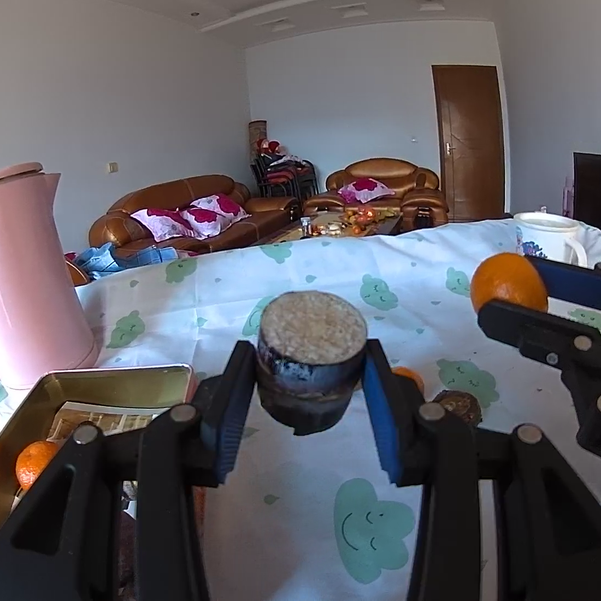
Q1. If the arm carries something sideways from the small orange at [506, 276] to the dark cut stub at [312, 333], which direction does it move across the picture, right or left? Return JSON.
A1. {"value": "left"}

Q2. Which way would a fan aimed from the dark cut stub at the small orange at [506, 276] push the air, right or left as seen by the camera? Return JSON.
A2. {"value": "right"}

